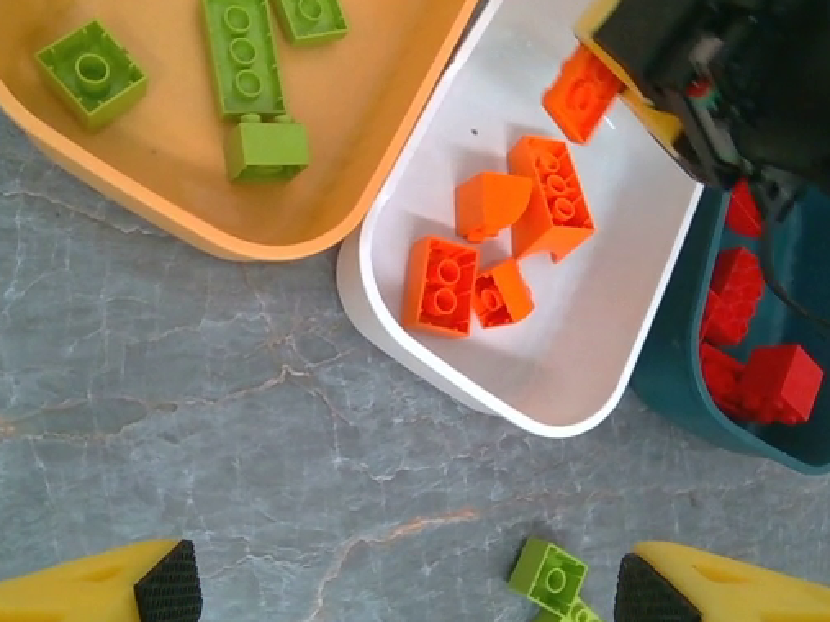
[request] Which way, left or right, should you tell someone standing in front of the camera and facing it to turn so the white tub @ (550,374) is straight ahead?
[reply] Left.
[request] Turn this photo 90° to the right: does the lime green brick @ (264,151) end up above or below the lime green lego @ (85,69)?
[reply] Below.
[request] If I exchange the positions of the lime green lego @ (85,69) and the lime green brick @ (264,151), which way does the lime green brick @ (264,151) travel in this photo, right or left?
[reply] Left.
